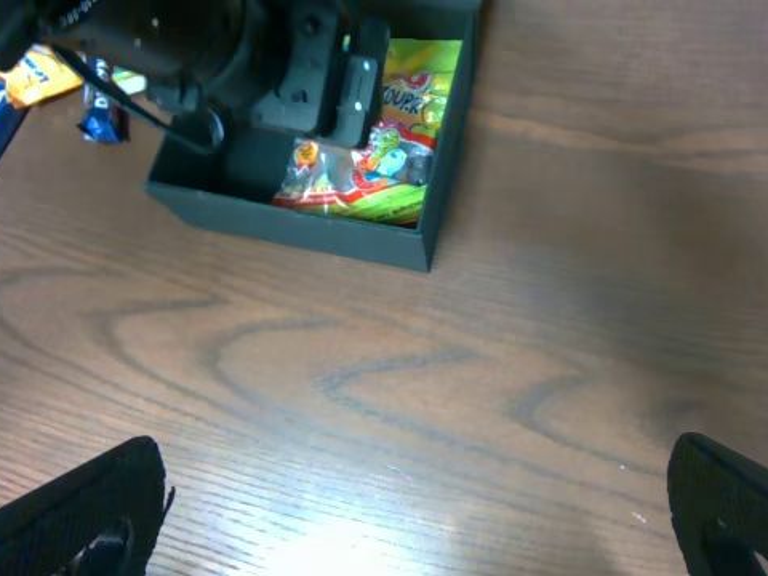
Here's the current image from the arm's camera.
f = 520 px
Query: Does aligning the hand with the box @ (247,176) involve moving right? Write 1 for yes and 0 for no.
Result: 0
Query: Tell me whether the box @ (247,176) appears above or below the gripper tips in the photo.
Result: Above.
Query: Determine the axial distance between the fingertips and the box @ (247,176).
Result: 361 mm.
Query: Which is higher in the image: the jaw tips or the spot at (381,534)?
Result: The jaw tips.
